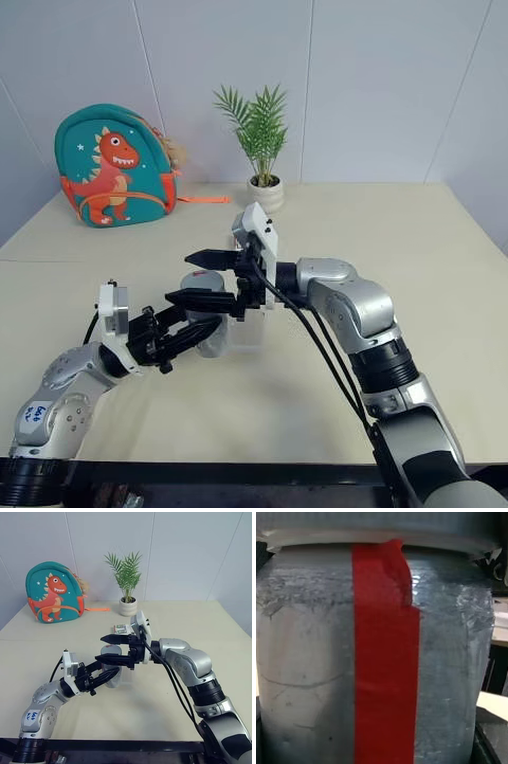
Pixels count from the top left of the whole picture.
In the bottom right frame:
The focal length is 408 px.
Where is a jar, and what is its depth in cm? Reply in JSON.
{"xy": [372, 733], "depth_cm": 6.4}
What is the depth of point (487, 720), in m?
0.077
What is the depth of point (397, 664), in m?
0.062
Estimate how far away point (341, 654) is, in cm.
6.3
